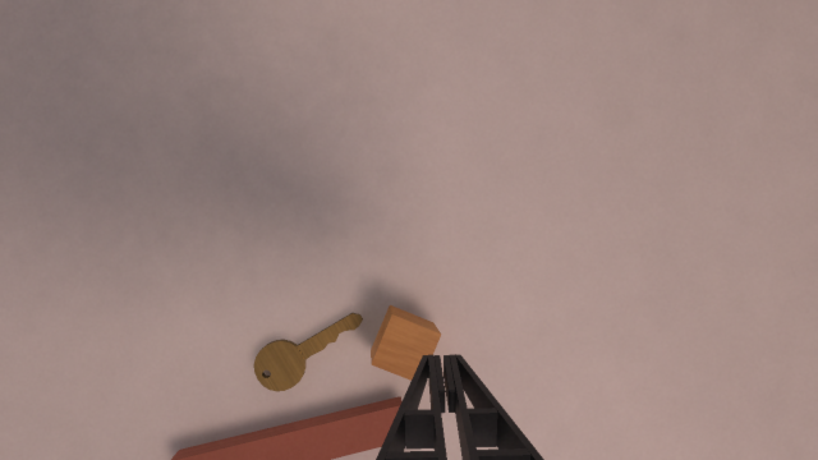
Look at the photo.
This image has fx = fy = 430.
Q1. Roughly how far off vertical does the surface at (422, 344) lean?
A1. Roughly 90 degrees

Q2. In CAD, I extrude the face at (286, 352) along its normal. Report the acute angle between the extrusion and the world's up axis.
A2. Roughly 1 degree

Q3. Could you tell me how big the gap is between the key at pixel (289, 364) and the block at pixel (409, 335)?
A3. Roughly 10 mm

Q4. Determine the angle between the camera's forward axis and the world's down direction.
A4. Roughly 5 degrees

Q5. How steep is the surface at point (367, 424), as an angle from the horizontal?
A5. Roughly 0 degrees

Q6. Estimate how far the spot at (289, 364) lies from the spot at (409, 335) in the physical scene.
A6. Roughly 62 mm

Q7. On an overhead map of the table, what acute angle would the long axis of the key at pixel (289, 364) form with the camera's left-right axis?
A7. Roughly 39 degrees

